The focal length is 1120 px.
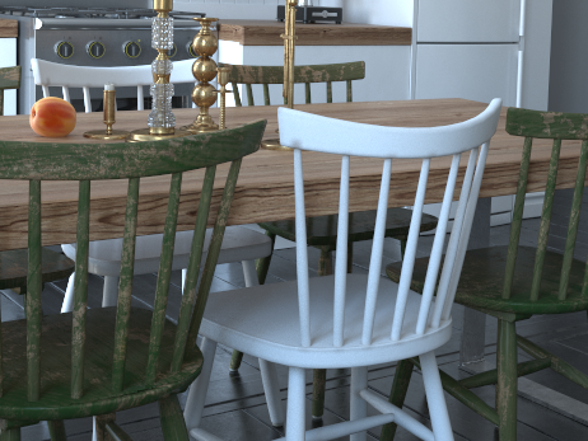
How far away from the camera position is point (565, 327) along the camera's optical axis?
11.4ft

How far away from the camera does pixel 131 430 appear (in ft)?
8.81

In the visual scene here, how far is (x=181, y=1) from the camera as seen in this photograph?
4.72 m

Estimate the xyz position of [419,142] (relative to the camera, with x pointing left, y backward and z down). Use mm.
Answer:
(-198, -1759, -122)

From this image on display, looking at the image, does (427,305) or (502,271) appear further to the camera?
(502,271)

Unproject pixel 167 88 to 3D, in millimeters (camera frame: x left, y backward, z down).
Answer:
(247, -2215, -261)

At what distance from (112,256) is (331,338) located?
723mm

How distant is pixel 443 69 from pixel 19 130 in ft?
8.44

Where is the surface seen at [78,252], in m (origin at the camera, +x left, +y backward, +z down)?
(0.29, -1.56, 0.04)

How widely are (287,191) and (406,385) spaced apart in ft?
2.64

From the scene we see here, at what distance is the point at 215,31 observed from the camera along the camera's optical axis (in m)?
4.27

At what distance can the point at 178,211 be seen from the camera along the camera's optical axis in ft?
5.62

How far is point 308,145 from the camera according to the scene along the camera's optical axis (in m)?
1.74

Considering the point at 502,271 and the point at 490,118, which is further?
the point at 502,271

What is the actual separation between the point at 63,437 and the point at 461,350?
1.15 m

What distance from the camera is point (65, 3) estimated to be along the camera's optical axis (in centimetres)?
460

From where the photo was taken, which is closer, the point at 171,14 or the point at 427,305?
the point at 427,305

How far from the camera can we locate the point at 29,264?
1.55m

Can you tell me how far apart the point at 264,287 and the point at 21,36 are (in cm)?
217

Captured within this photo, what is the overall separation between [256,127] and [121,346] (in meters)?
0.37

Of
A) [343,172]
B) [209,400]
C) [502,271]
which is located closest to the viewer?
[343,172]

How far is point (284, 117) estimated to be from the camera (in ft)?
5.66

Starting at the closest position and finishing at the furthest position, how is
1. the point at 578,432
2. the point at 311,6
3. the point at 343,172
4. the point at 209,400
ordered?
the point at 343,172
the point at 578,432
the point at 209,400
the point at 311,6
